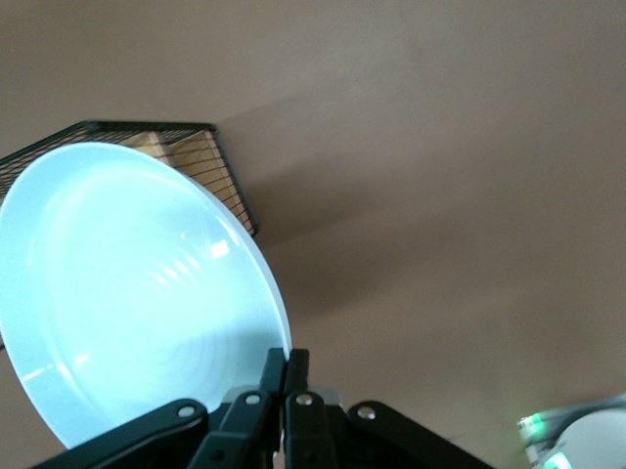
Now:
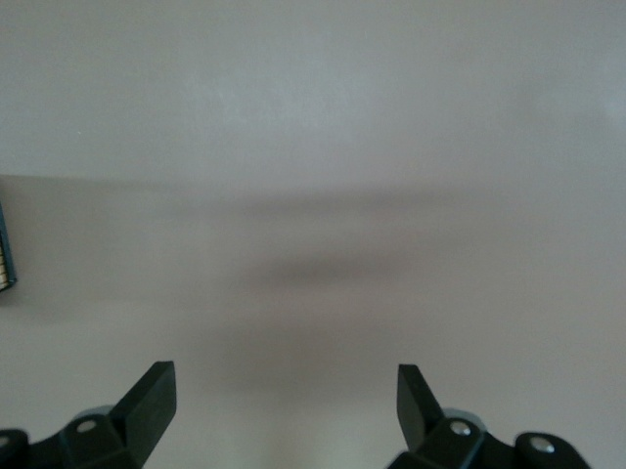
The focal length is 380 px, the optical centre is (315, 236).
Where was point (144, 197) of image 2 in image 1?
[360, 88]
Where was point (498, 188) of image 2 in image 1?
out of view
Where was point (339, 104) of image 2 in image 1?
out of view
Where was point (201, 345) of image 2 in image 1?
[459, 234]
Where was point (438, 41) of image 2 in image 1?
out of view
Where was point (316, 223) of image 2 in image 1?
[565, 41]
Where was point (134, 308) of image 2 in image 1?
[378, 215]
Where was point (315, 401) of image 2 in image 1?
[607, 262]
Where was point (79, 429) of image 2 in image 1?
on the gripper
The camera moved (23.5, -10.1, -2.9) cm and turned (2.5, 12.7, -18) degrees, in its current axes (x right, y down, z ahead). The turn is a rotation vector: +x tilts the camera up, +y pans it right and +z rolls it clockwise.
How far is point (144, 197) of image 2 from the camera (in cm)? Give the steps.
Match in image 1: (360, 88)
Lens distortion: small
Without the rotation = (360, 88) rotated by (-2.5, -12.7, 18) degrees = (317, 116)
Parallax in x = 317 - 144 = 173 px
Pixels from centre = 317 - 315 = 2 px
Depth = (focal length · move right - pixels from centre · move ahead) / parallax = (380 · 23.5 - 2 · (-2.9)) / 173 = (8930 - (-5.8)) / 173 = 8935.8 / 173 = 51.7 cm
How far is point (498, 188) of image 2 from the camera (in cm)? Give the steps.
Match in image 1: out of view, so can't triangulate
Depth ≈ 51.8 cm
